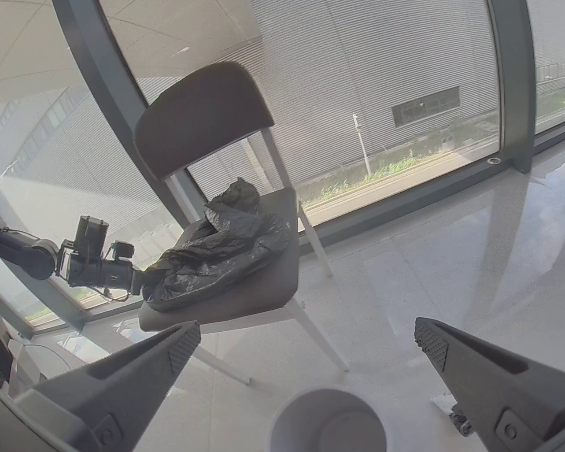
(1) Say the depth of pixel <215, 396>.
A: 35.5 centimetres
B: 66.7 centimetres
C: 125.4 centimetres
Solution: B
(2) How far from the camera would you say pixel <461, 171> is?
A: 58.7 centimetres
B: 87.2 centimetres
C: 39.5 centimetres
D: 129.5 centimetres
Solution: B
(3) Is the distance from the camera to pixel <256, 403> smaller than the distance from the camera to pixel <350, 99>?
A: No
B: Yes
Solution: B
(4) Looking at this photo, what's the depth of pixel <498, 244>?
A: 29.0 centimetres
B: 60.1 centimetres
Solution: B
